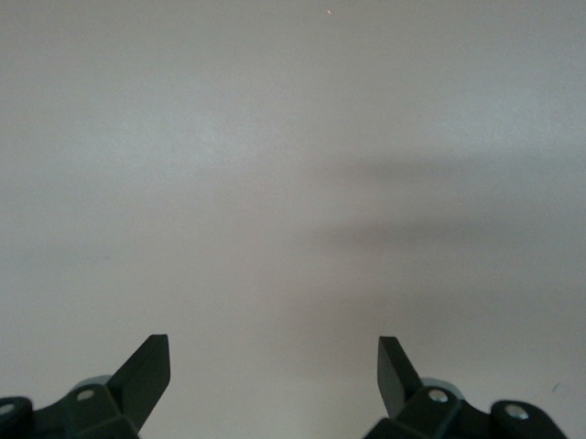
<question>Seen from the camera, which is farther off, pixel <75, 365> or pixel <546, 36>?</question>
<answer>pixel <75, 365></answer>
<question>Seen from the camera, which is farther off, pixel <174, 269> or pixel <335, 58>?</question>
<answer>pixel <174, 269></answer>
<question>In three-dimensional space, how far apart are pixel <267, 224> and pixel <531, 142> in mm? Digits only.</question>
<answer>388</answer>
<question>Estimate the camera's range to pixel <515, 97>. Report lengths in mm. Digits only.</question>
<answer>479</answer>
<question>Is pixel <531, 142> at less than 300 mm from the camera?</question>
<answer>No</answer>
